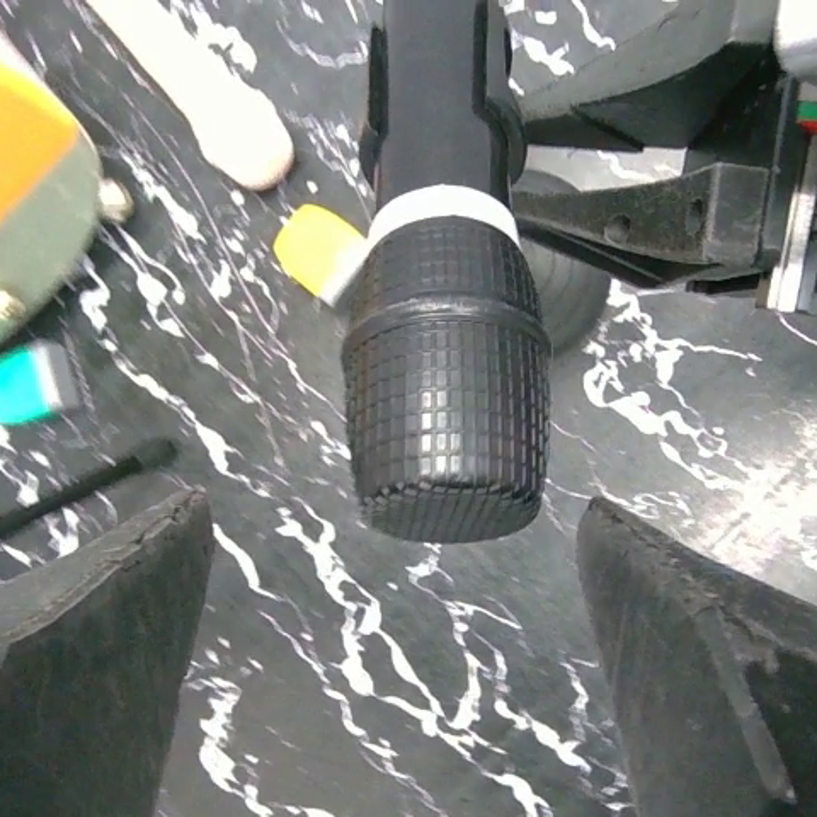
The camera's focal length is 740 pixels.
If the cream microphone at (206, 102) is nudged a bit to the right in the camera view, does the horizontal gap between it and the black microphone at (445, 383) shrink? yes
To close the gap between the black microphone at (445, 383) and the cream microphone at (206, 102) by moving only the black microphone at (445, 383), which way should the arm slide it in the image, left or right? left
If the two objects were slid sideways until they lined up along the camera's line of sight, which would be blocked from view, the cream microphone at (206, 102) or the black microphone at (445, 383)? the cream microphone
